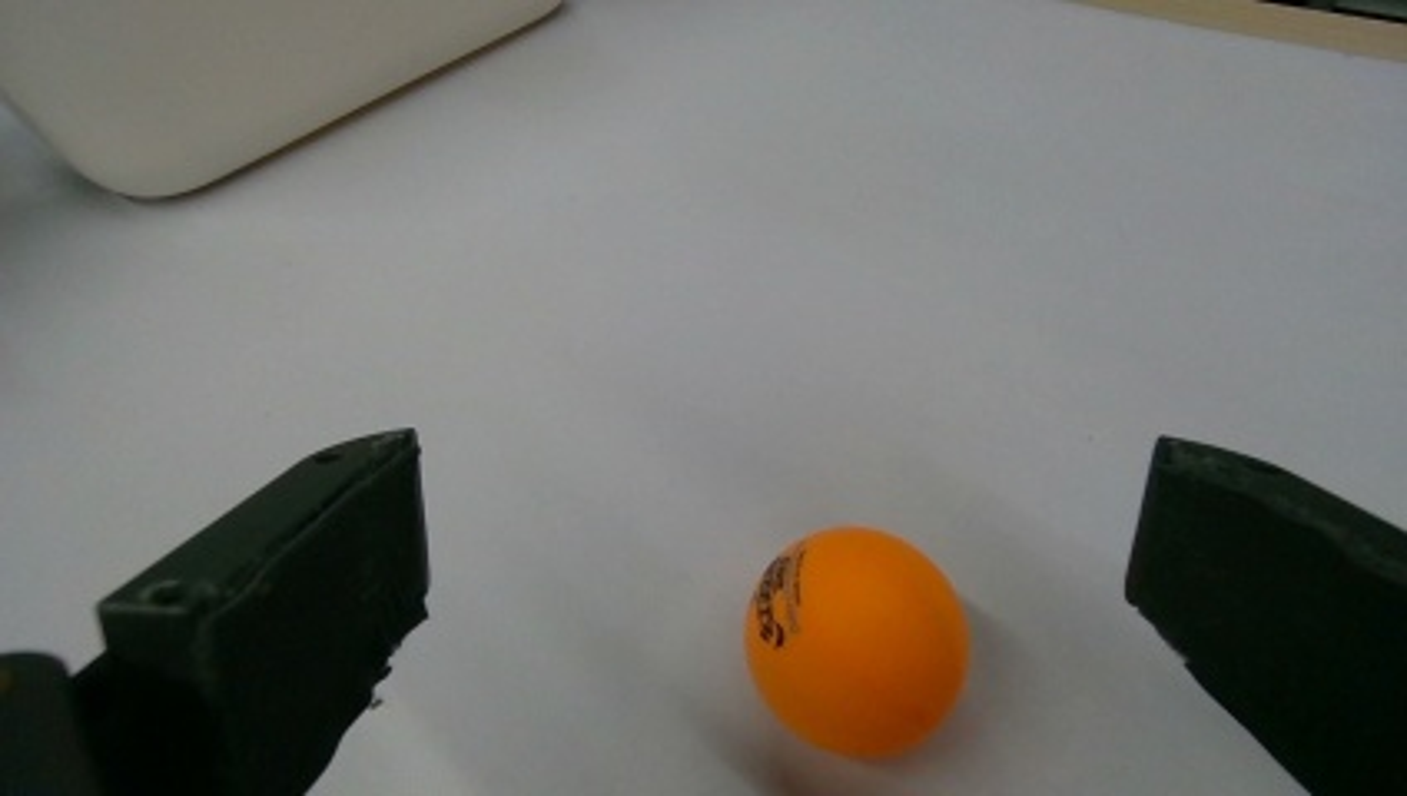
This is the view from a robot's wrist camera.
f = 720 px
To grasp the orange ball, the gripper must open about 3.7 cm.
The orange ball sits 11.7 cm from the camera.
